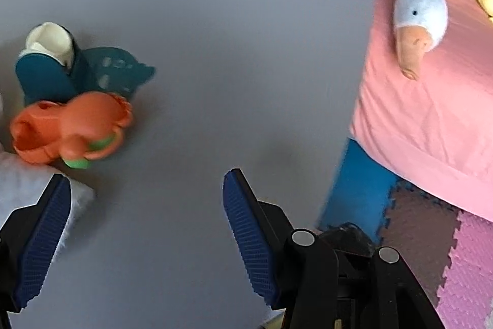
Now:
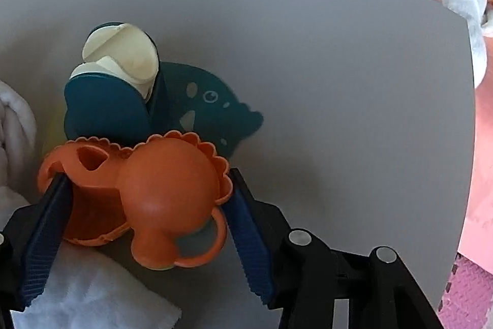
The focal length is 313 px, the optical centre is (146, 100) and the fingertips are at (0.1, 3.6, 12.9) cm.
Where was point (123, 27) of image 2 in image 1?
[46, 24]
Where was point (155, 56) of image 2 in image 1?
[69, 39]
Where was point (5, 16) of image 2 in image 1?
out of view
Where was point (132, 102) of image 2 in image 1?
[55, 69]
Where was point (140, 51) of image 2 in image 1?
[58, 36]
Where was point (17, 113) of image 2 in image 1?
out of view
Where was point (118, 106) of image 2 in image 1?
[48, 73]
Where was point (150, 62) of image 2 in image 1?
[64, 42]
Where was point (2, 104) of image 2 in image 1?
out of view
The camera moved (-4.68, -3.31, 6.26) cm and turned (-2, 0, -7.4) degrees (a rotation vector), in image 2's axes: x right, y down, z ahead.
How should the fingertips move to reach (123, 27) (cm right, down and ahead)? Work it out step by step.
In image 1: (46, 24)
Lens distortion: too large to triangulate
Depth by eye ≈ 12.7 cm
Right of the camera = (x - centre x) · depth / focal length = (123 - 146) · 12.7 / 313 = -0.9 cm
Down from the camera = (y - centre y) · depth / focal length = (27 - 100) · 12.7 / 313 = -3.0 cm
Offset = (right, down, depth) - fingertips = (-0.9, -3.0, 12.7) - (0.1, 3.6, 12.9) = (-1.0, -6.6, -0.2) cm
Would the fingertips close on that exact spot? no
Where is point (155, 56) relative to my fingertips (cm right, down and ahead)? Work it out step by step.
In image 1: (69, 39)
Lens distortion: small
With the camera's turn undone = (69, 39) rotated by (2, 0, 7.4) degrees = (78, 18)
Shift in x = 78 - 155 = -77 px
Pixels from centre = 78 - 146 = -68 px
Depth = (focal length · move right - pixels from centre · move ahead) / shift = (313 · (-4.68) - (-68) · 6.26) / (-77) = (-1464.84 - (-425.68)) / (-77) = -1039.16 / (-77) = 13.5 cm
Right of the camera = (x - centre x) · depth / focal length = (155 - 146) · 13.5 / 313 = 0.4 cm
Down from the camera = (y - centre y) · depth / focal length = (56 - 100) · 13.5 / 313 = -1.9 cm
Offset = (right, down, depth) - fingertips = (0.4, -1.9, 13.5) - (0.1, 3.6, 12.9) = (0.3, -5.5, 0.6) cm
Would the fingertips close on that exact spot? no
